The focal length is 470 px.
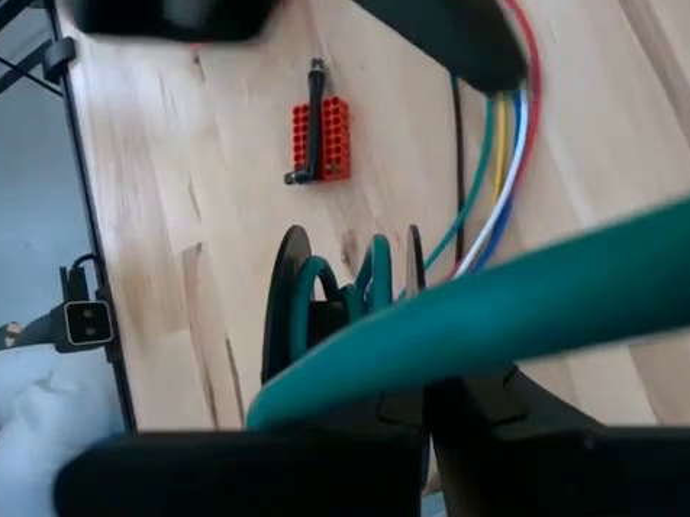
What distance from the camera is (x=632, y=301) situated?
0.039 meters

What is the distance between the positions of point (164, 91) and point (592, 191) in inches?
16.39

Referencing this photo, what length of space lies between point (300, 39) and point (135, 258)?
0.902 ft

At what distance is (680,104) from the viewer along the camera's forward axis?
0.910 ft

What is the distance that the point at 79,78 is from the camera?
21.92 inches

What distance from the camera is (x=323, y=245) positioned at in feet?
1.287

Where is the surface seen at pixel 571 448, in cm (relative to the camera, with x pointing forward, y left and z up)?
(4.1, -2.0, -1.7)

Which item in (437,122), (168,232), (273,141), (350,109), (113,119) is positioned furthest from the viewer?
(113,119)

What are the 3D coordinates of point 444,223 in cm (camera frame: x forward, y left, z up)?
(34.5, -7.4, 2.6)

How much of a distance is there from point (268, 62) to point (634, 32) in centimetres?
29.3

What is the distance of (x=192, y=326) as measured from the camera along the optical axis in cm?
45.6

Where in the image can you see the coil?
(347,294)

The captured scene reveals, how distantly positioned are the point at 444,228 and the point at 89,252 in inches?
15.81

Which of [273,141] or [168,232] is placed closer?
[273,141]

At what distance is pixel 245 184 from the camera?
434 mm

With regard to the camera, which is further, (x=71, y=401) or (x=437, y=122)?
(x=71, y=401)

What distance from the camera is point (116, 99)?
524mm

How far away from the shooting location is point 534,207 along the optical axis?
0.316 m
